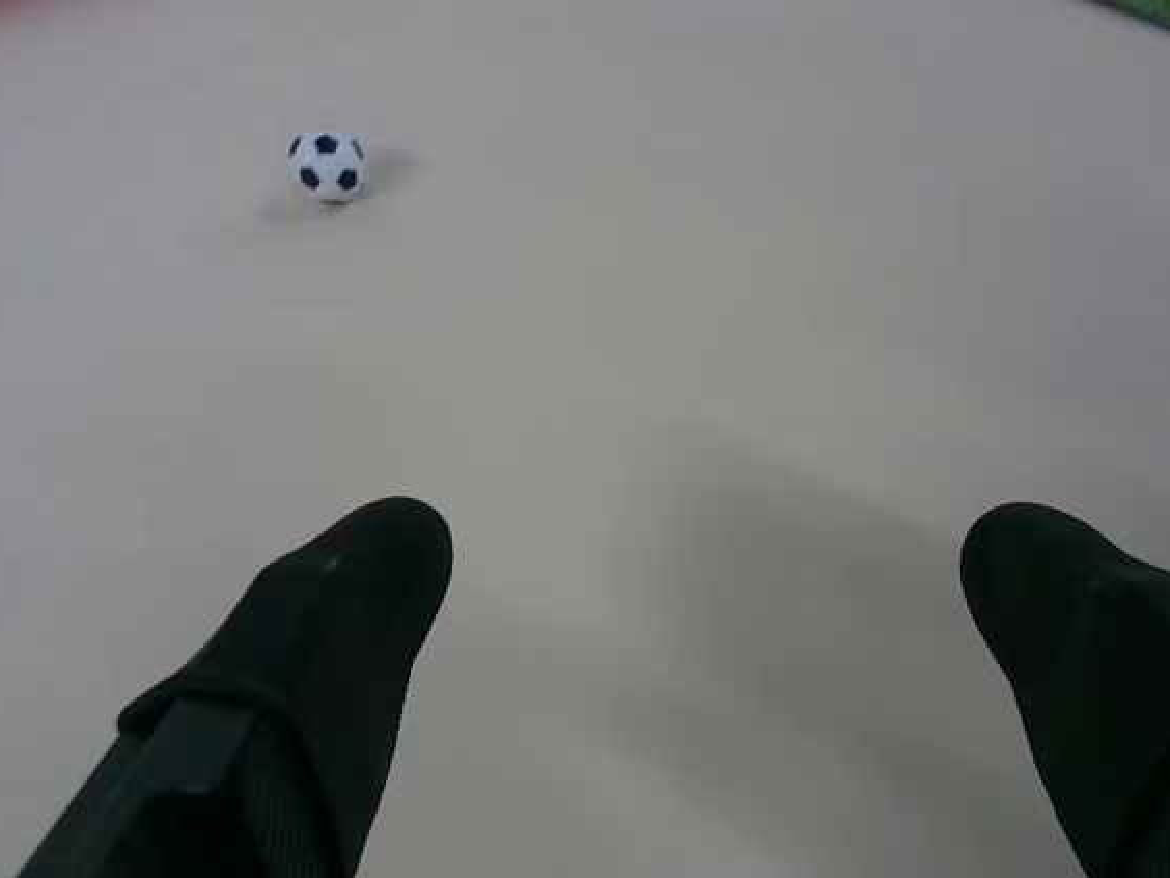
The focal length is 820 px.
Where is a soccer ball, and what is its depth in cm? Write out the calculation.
Position in the image: (326, 167)
Opposite edges: (291, 168), (370, 168)
Span in pixels = 370 - 291 = 79 px
True span ≈ 2.6 cm
Depth = focal length · true span / span in pixels = 820 · 2.6 / 79 = 27.0 cm
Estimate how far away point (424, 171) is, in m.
0.28
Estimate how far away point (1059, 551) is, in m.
0.09
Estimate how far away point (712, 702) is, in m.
0.14
